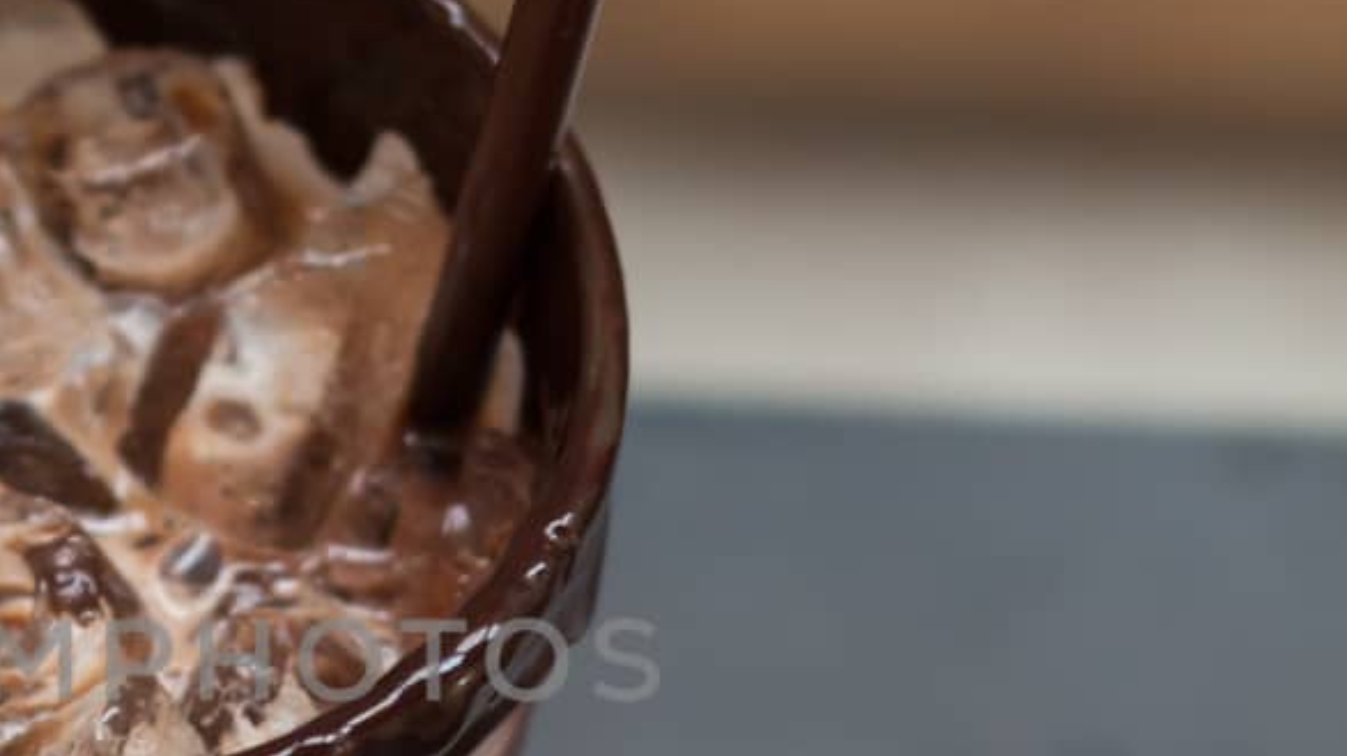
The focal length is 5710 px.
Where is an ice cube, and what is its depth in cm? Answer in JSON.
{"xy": [290, 373], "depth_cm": 43.9}
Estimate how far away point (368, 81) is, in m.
0.438
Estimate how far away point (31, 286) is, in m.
0.448
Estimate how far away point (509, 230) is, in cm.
40.5
